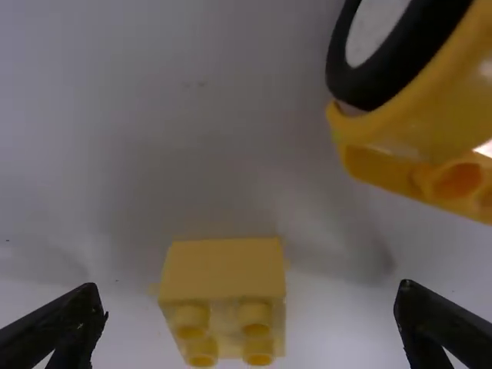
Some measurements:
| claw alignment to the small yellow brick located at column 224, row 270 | left by 1 cm and up by 2 cm |
